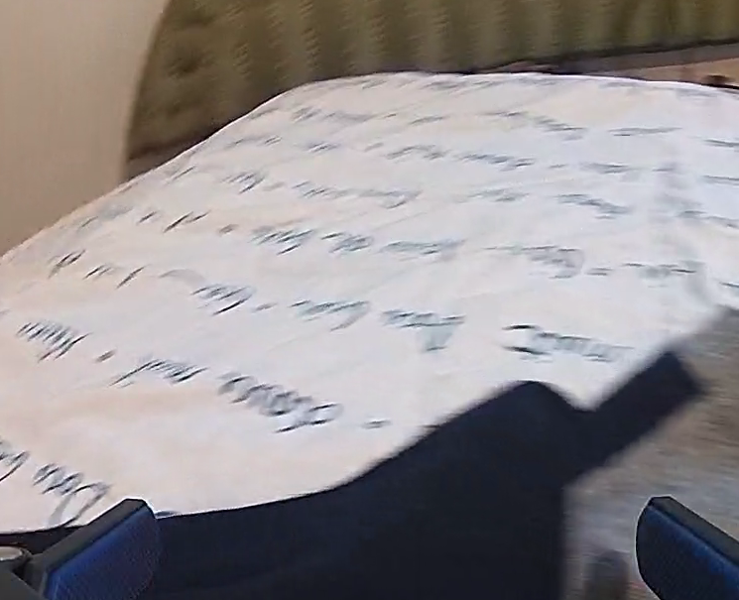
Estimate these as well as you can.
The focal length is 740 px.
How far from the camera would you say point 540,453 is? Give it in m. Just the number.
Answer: 0.181
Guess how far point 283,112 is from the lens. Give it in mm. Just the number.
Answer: 582
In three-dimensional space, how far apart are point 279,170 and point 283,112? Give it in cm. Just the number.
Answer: 12.1
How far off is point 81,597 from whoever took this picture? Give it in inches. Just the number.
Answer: 4.0
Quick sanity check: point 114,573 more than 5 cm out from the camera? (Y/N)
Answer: Y
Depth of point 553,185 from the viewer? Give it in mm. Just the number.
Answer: 413
